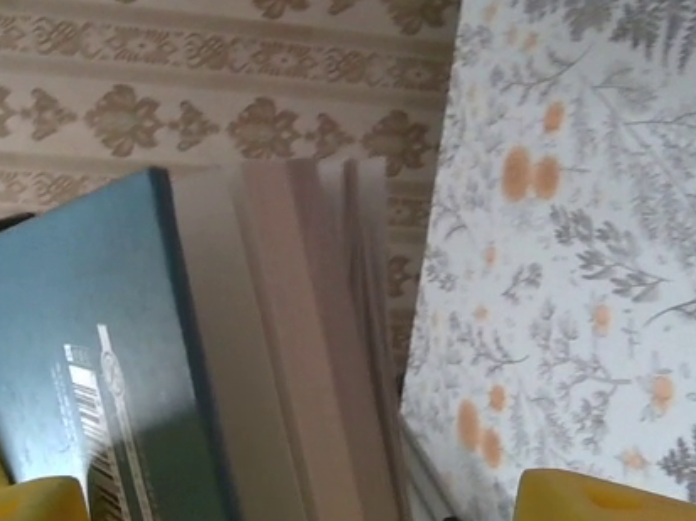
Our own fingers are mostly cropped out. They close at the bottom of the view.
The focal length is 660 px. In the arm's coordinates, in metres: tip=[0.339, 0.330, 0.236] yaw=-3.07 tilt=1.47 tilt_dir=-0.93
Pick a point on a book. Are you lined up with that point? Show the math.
Book: at (154, 424)
Spot straight below the gripper: (301, 503)
Error right in the picture ~ 0.026 m (measured in the arm's xy plane; from this camera angle, the point appears left of the landing spot)
Error up in the picture ~ 0.002 m
Picture right, in the arm's axes = (cos(yaw), sin(yaw)) = (cos(-3.07), sin(-3.07)) = (-0.997, -0.072)
Picture up, in the arm's axes = (-sin(yaw), cos(yaw)) = (0.072, -0.997)
Move = error right * picture right + error up * picture up = 0.026 * (-0.997, -0.072) + 0.002 * (0.072, -0.997) = (-0.026, -0.004) m
Goal = tip + move = (0.339, 0.330) + (-0.026, -0.004) = (0.313, 0.326) m
Length of the move = sqrt((-0.026)**2 + (-0.004)**2) = 0.026 m
Lined up (within 0.02 m)? 0.026 >= 0.02, so no
